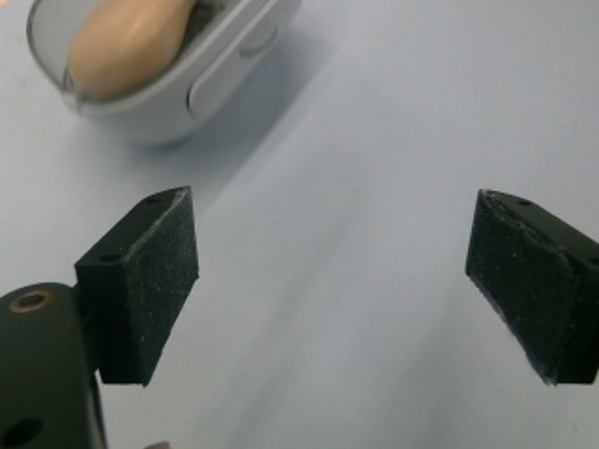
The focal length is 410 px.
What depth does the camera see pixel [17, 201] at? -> roughly 8.0 inches
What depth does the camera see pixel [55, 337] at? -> roughly 2.5 inches
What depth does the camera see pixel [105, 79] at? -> roughly 6.4 inches
